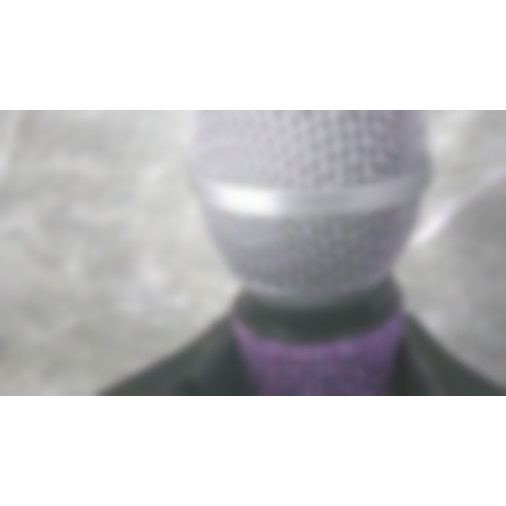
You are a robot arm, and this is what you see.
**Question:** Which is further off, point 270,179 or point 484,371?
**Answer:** point 484,371

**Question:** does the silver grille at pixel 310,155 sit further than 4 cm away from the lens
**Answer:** yes

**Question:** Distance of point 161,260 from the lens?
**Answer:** 27.2 cm

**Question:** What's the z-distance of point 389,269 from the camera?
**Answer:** 10.7 cm

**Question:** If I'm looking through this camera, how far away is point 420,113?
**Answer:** 9.8 cm

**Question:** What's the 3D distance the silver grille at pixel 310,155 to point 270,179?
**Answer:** 0.8 cm

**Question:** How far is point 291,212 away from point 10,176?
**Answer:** 26.6 cm

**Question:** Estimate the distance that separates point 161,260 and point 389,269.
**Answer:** 18.2 cm

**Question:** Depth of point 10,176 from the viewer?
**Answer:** 31.4 cm

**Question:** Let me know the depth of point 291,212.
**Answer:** 9.1 cm

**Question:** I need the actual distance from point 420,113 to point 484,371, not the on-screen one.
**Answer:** 14.5 cm

